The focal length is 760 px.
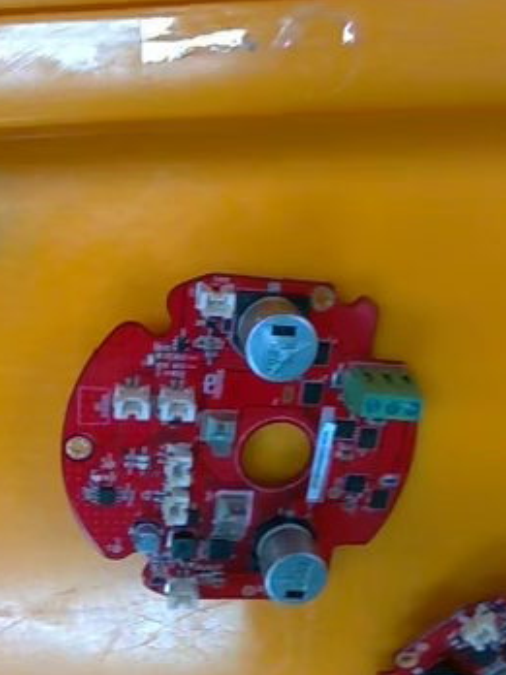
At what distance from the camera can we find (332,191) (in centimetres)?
18.3

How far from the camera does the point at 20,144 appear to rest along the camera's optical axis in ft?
0.59

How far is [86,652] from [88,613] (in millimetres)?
15

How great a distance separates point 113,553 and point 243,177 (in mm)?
104

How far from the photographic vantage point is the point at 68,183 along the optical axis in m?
0.18

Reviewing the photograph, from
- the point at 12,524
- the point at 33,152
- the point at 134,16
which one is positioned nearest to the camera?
the point at 134,16

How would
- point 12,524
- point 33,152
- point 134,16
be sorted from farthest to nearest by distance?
point 12,524 → point 33,152 → point 134,16

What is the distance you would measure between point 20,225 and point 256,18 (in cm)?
9.4

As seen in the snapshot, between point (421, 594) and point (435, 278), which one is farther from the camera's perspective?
point (421, 594)

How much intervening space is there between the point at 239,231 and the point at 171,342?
0.03 m

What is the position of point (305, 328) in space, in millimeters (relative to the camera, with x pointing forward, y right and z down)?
(168, 11, -2)

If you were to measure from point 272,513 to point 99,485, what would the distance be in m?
0.05

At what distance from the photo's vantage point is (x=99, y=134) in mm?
179

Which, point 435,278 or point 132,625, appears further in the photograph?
point 132,625

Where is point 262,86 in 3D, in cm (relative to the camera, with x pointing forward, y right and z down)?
(11.5, 0.1, -3.7)

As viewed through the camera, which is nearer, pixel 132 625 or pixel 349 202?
pixel 349 202

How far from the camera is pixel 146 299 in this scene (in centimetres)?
19.1

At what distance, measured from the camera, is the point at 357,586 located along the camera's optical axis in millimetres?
217

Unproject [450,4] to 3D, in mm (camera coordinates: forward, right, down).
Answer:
(112, 28, -47)

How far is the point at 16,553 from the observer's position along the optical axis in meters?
0.21

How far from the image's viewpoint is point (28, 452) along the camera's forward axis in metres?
0.20

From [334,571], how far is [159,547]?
0.170 ft

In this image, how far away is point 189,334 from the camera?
0.18 metres
